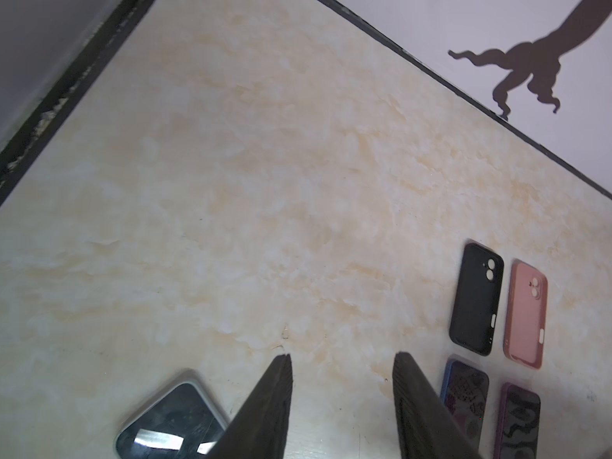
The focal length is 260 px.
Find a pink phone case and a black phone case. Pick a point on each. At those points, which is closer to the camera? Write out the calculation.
Pink phone case: at (528, 284), depth ≈ 45.3 cm
Black phone case: at (477, 296), depth ≈ 40.8 cm
Depths: 40.8 < 45.3
Closer: black phone case
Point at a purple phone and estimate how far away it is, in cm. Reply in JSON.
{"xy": [515, 449], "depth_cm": 37.1}
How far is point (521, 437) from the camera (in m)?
0.378
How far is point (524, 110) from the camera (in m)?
0.531
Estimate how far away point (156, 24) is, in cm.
32.3
